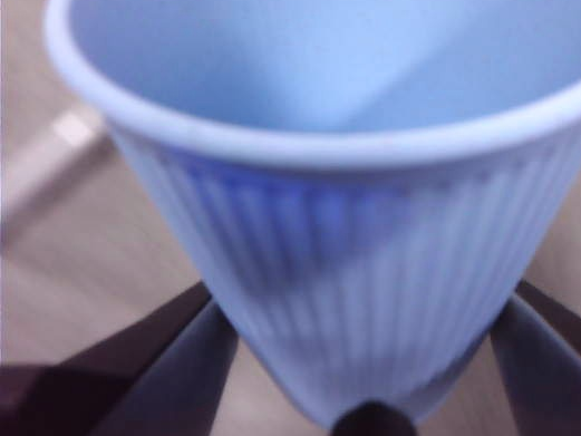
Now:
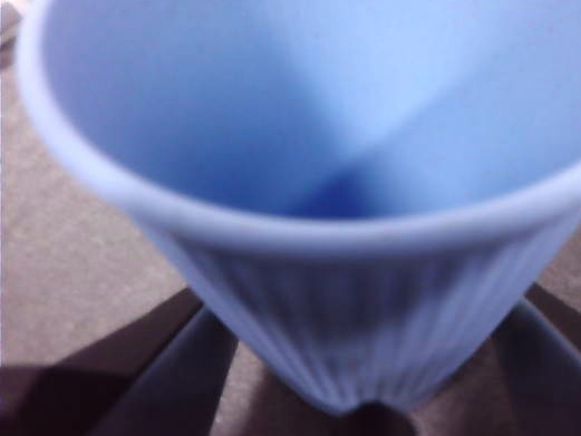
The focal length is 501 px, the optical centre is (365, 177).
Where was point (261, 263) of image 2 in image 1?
on the gripper
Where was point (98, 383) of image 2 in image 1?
on the gripper
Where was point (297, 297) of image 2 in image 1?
on the gripper
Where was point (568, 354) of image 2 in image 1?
on the gripper
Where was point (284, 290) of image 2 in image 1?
on the gripper
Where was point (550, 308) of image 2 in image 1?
on the gripper
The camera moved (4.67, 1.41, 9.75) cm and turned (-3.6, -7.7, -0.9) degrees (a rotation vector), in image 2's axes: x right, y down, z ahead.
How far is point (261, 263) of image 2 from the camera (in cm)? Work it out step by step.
In image 1: it moves with the camera, so can't triangulate
Depth by eye: about 4.8 cm
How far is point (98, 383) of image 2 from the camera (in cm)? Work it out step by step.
In image 1: it moves with the camera, so can't triangulate
Depth by eye: about 6.9 cm
